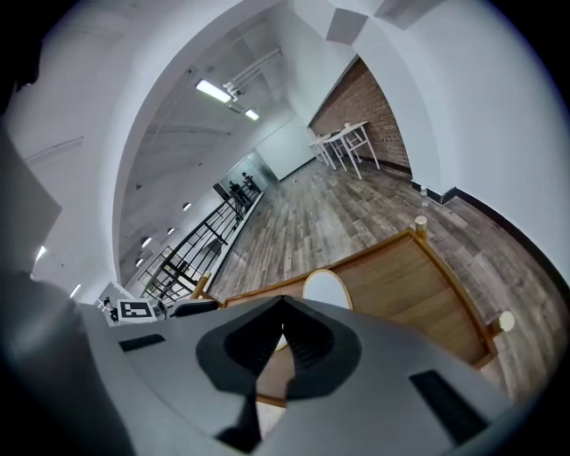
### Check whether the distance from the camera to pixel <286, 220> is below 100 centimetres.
nope

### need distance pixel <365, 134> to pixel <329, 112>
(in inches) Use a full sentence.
Pixel <329, 112> lies at a distance from pixel <365, 134> of about 58.3 inches.

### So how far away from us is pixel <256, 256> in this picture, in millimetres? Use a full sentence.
The depth of pixel <256, 256> is 2189 millimetres.

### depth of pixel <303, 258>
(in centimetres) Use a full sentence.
From the viewpoint of this photo, pixel <303, 258> is 145.0 centimetres away.

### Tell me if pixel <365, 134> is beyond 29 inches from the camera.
yep

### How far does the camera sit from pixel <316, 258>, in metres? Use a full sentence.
The distance between the lens and pixel <316, 258> is 1.322 metres.

